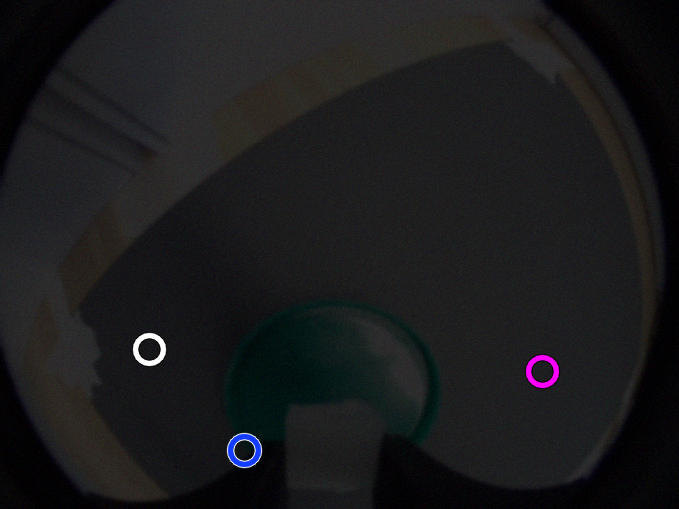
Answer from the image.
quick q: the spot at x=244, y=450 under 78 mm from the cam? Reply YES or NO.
NO
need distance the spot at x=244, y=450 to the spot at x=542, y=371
About 152 mm
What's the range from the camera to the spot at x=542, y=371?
About 131 mm
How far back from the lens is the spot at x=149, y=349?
About 127 mm
